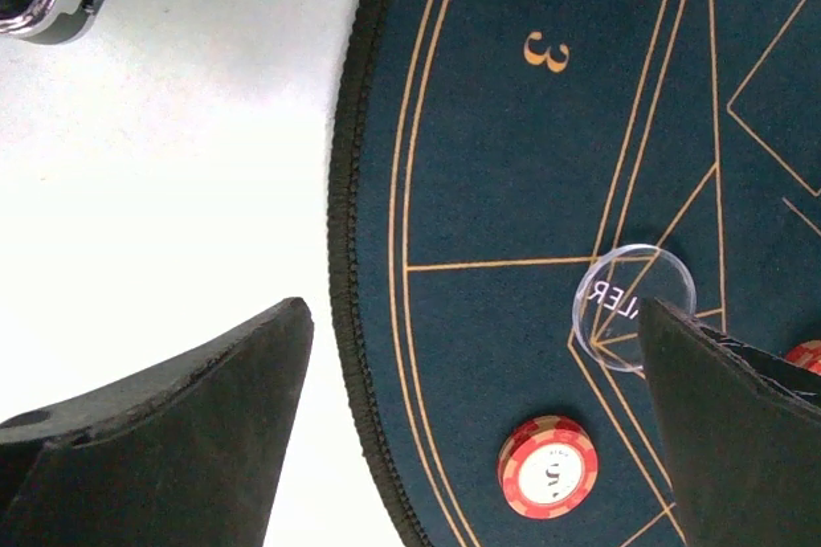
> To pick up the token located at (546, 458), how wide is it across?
about 0.040 m
